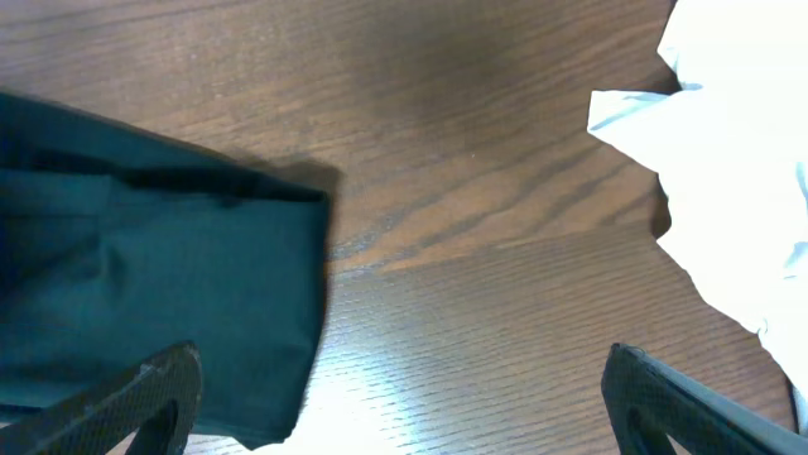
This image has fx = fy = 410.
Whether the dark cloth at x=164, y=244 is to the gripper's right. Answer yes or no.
No
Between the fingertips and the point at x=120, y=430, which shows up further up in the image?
The fingertips
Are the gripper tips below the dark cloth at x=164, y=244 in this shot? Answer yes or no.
Yes
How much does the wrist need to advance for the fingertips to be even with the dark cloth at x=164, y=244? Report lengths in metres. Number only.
0.144
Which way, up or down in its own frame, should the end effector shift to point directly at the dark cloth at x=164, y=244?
down
